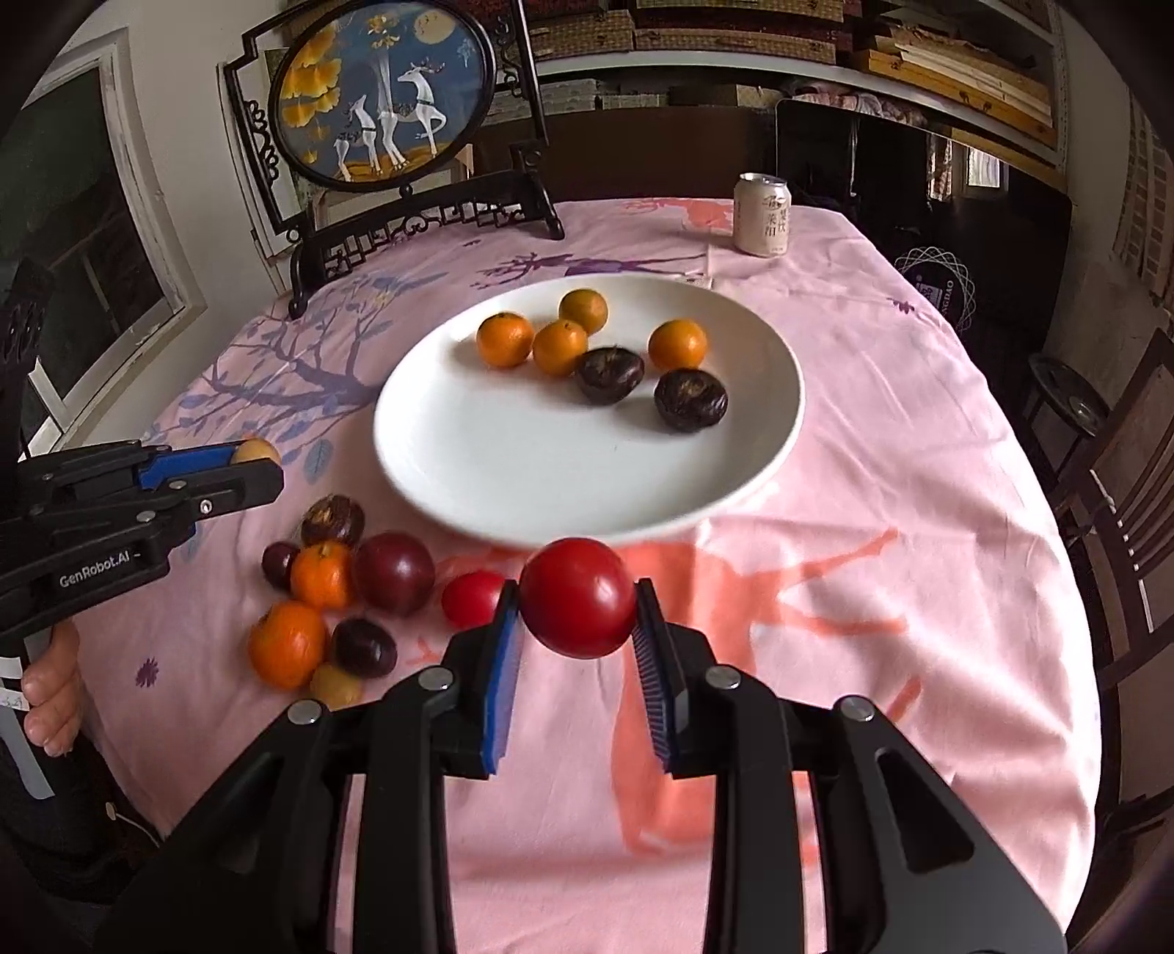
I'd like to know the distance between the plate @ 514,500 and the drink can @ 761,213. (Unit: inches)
15.8 inches
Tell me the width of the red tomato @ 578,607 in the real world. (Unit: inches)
1.1 inches
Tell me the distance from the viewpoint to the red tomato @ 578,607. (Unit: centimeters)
10.3 centimeters
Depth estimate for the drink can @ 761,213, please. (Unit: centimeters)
39.0 centimeters
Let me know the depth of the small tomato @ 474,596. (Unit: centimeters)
17.8 centimeters
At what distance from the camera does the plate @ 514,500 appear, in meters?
0.230 meters
